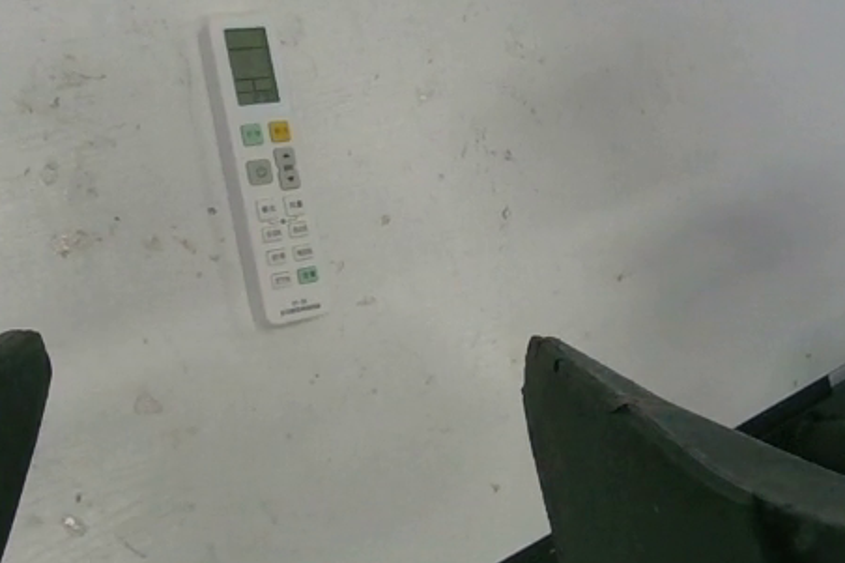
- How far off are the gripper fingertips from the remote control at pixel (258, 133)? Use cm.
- Roughly 24.6 cm.
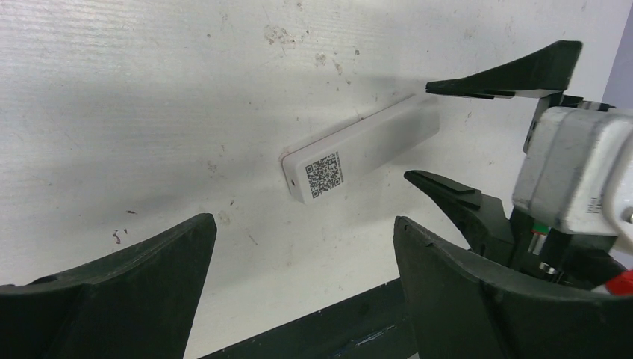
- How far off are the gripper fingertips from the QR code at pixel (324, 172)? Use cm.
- Roughly 8.3 cm.
